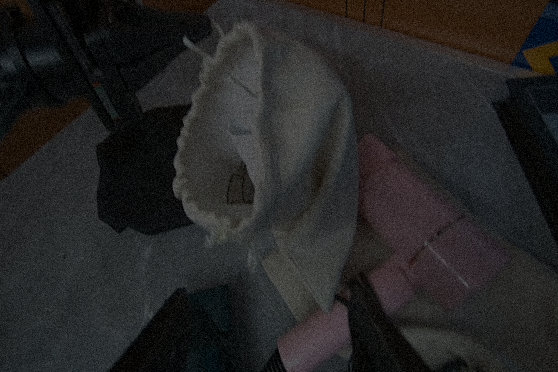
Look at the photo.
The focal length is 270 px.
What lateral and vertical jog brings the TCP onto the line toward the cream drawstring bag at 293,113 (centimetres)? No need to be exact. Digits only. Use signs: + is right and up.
[1, 3]
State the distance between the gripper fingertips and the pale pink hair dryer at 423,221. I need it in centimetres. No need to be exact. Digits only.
18
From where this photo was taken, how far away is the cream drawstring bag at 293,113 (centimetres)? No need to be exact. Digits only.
17
